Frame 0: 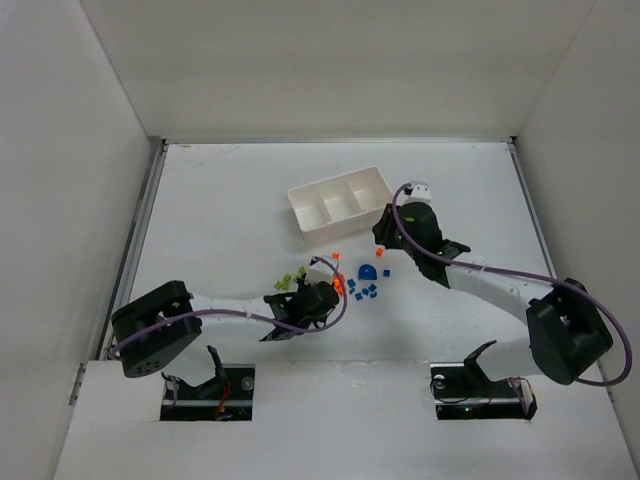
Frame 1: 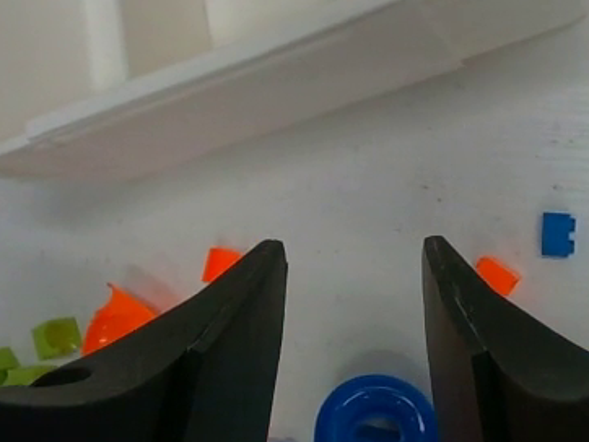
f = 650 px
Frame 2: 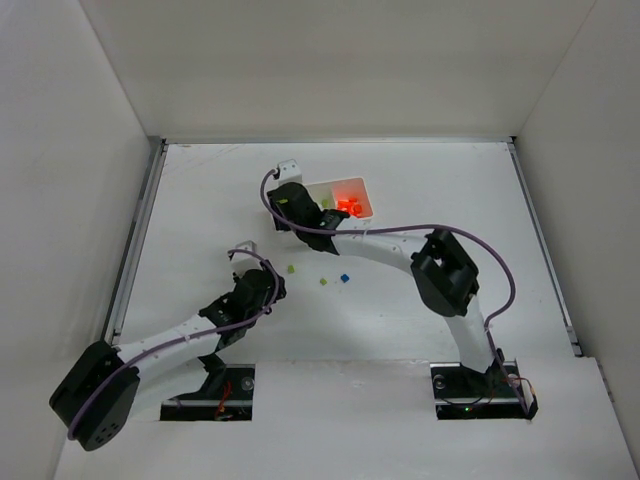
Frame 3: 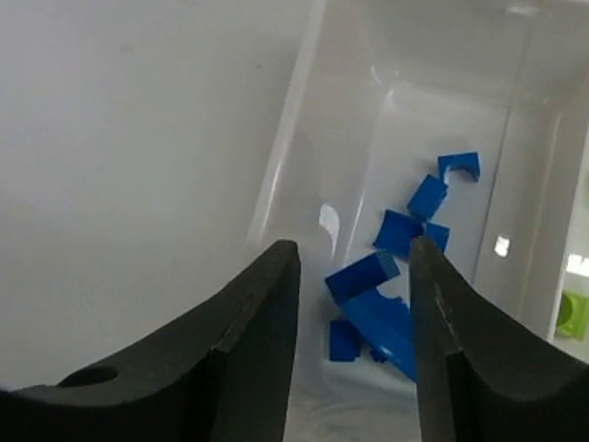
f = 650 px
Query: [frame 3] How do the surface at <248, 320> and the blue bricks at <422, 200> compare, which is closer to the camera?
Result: surface at <248, 320>
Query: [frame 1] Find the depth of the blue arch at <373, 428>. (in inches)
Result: 9.8
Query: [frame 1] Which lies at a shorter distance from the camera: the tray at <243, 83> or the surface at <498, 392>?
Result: surface at <498, 392>
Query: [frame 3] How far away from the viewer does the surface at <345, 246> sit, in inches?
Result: 10.3
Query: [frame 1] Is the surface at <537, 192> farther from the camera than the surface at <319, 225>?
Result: no
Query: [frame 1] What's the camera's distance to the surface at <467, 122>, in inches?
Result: 9.8
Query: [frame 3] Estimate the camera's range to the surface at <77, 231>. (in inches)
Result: 11.4
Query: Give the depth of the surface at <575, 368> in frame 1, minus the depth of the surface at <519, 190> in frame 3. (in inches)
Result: -7.0
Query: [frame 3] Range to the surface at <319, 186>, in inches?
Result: 8.5
